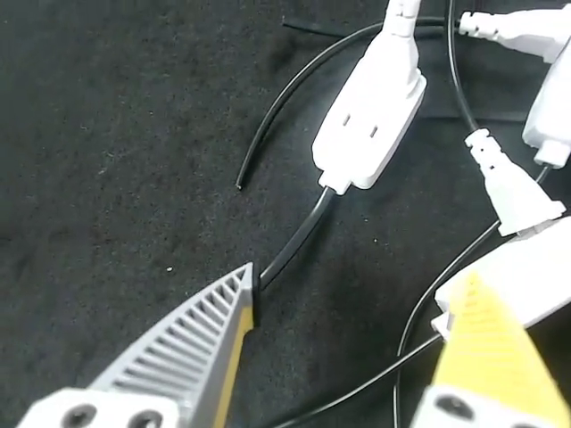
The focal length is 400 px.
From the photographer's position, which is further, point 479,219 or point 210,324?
point 479,219

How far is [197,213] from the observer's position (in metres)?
0.19

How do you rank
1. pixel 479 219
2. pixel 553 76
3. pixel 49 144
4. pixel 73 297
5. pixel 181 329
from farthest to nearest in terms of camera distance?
pixel 49 144
pixel 73 297
pixel 479 219
pixel 553 76
pixel 181 329

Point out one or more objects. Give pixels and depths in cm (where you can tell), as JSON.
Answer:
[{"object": "loose plug", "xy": [512, 188], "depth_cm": 14.2}, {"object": "black cord", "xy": [294, 245]}, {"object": "two-slot socket", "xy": [371, 115], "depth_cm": 16.1}]

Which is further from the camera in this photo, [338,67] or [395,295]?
[338,67]

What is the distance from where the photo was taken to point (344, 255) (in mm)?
170

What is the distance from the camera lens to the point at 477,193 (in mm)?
167

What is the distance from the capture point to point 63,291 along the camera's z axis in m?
0.19

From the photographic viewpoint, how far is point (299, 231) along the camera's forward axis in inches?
6.66

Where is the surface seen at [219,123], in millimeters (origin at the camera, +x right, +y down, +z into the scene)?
(-28, -42, 198)

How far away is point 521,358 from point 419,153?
10.2 cm

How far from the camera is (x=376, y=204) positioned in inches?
6.82

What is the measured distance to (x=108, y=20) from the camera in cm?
23.0

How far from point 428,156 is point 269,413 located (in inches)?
4.87

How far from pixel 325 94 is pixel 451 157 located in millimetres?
63

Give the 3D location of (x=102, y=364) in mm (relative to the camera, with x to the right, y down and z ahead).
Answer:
(-75, 67, 175)

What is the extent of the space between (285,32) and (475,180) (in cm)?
11.6

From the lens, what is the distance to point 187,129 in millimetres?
200
